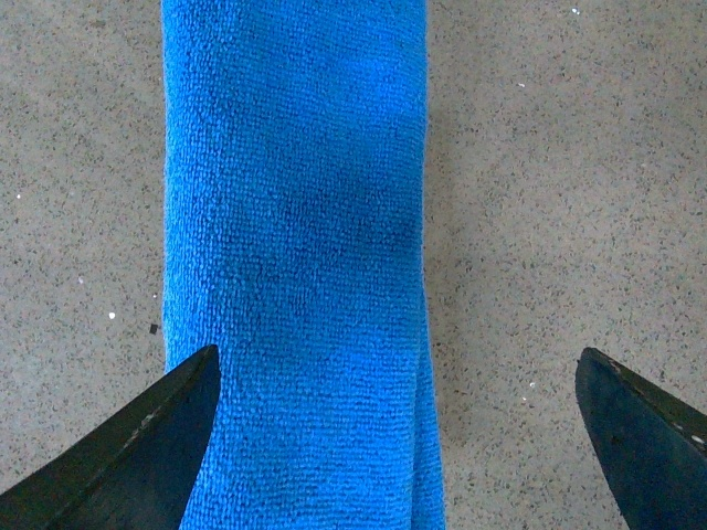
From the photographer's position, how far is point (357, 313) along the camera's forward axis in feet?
0.531

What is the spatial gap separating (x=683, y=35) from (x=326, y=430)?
35.7cm

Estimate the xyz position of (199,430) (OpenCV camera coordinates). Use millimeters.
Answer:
(-32, 33, 90)

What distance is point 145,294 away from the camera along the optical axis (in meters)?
0.320

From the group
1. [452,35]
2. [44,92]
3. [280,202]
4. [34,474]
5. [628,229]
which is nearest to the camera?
[34,474]

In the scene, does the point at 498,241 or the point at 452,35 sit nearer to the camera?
the point at 498,241

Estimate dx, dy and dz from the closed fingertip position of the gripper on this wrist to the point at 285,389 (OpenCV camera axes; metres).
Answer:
(-0.032, 0.019, 0.049)

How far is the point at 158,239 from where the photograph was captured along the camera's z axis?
1.068 ft

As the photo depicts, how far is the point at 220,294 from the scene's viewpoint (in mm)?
146

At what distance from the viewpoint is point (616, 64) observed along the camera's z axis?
0.307 metres

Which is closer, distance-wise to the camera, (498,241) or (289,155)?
(289,155)

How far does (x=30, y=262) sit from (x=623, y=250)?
1.402 feet

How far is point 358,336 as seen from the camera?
16.1cm

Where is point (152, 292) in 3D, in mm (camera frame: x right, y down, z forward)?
(-145, 15, 319)

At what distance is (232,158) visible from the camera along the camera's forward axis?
15.1cm

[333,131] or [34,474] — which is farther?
[333,131]

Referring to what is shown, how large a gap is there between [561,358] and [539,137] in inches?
5.94

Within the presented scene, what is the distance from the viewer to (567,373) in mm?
281

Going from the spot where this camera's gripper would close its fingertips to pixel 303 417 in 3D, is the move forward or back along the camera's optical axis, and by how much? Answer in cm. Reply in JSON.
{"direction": "forward", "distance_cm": 5.1}

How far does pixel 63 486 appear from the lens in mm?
60

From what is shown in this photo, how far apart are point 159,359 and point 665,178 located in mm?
370

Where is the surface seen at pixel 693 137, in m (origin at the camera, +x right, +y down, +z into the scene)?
(0.229, -0.090, 0.294)

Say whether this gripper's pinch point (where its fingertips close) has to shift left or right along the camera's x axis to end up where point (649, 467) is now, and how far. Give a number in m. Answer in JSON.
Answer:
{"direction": "right", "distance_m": 0.044}

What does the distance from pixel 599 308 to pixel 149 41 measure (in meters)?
0.390

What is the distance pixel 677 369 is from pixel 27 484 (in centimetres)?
32.9

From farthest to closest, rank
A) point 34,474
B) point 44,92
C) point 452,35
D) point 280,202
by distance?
point 44,92 → point 452,35 → point 280,202 → point 34,474

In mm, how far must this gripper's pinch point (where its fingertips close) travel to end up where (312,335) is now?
59
